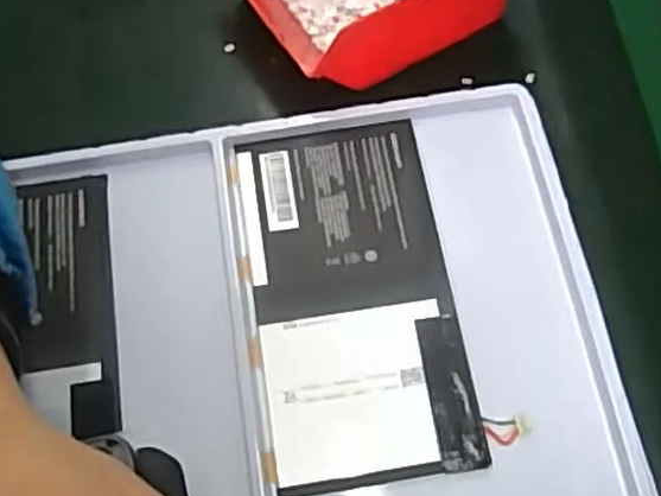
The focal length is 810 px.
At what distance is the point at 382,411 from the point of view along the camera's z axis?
35.8 centimetres

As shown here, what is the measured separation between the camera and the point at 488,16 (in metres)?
0.444

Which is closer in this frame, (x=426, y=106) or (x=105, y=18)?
(x=426, y=106)

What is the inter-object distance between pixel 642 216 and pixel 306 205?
16.8 cm

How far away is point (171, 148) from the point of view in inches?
16.17

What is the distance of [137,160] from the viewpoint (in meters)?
0.412

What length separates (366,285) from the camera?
37.9cm

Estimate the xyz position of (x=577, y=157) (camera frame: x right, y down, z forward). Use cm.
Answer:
(12.8, -4.7, 42.0)

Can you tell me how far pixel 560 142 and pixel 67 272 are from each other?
0.257 metres

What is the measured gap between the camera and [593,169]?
416 millimetres

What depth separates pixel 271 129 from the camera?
41.2 centimetres

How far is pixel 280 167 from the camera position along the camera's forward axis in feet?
1.334

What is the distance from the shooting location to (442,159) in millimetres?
412

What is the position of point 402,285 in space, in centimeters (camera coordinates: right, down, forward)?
(3.4, 1.7, 37.8)

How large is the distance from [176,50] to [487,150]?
186 millimetres

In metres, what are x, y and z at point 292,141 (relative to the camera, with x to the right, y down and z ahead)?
(-0.019, -0.054, 0.414)

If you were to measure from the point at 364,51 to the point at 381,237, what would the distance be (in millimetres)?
94

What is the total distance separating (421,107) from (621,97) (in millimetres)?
111
